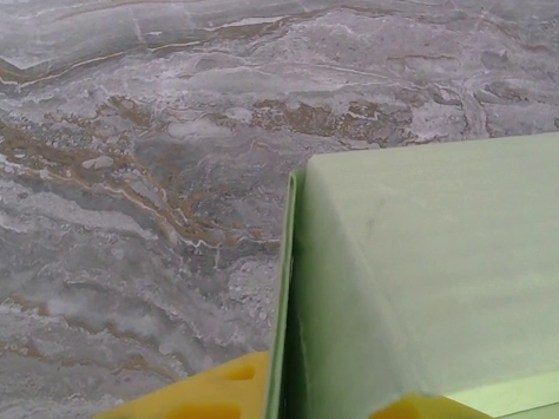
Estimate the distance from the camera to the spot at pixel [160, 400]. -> 7.0 cm
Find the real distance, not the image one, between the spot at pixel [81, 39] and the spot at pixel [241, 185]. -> 15.0 cm
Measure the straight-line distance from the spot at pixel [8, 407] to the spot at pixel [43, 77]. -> 19.0 cm
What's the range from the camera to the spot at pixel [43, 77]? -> 28.5 cm
